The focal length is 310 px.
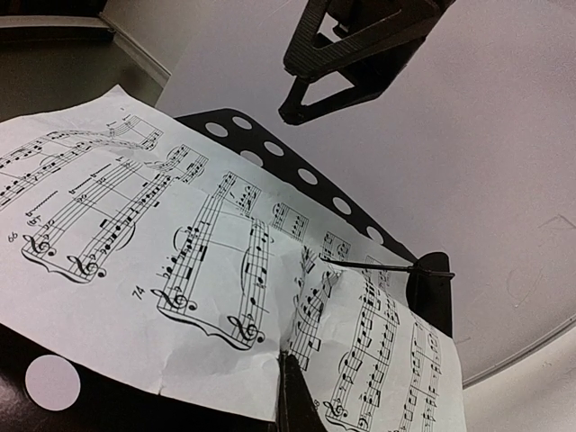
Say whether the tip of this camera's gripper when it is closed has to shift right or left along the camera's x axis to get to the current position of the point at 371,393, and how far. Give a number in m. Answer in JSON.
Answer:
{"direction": "right", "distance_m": 0.038}

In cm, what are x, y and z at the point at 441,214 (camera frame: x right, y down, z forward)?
(28.9, 0.7, 49.5)

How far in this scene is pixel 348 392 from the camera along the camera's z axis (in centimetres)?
10.3

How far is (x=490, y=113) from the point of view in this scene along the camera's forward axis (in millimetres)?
402

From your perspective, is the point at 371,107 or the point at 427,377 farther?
the point at 371,107

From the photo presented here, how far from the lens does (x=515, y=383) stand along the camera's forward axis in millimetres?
420

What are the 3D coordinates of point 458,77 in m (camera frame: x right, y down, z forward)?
(0.287, -0.212, 0.401)

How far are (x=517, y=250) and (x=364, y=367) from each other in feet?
1.73

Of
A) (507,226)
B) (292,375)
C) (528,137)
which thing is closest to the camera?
(292,375)

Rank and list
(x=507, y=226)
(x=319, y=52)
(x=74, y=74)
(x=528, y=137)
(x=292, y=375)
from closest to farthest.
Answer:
(x=292, y=375) → (x=319, y=52) → (x=528, y=137) → (x=507, y=226) → (x=74, y=74)

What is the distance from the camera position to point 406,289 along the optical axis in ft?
0.69

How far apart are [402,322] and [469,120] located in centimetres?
43.2

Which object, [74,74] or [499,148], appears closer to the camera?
[499,148]

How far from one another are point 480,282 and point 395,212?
228 mm

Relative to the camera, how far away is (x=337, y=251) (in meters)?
0.22

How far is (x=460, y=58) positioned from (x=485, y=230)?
30.1 centimetres

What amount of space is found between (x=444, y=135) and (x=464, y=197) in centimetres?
11.5

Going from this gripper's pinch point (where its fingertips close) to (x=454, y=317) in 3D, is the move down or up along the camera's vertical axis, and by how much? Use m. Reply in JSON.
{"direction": "down", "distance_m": 0.169}

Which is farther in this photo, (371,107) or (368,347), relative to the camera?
(371,107)

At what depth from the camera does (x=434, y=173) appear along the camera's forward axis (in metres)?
0.48

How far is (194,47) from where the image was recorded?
55.6 cm

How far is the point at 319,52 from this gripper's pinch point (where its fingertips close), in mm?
133

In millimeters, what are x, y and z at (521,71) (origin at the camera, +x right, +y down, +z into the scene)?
(391, -225, 351)

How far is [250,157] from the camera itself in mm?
260

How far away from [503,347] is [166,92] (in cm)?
94.7

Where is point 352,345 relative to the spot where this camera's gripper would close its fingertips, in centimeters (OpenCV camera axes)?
(3.1, 0.3, 2.3)

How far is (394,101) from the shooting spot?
1.497 feet
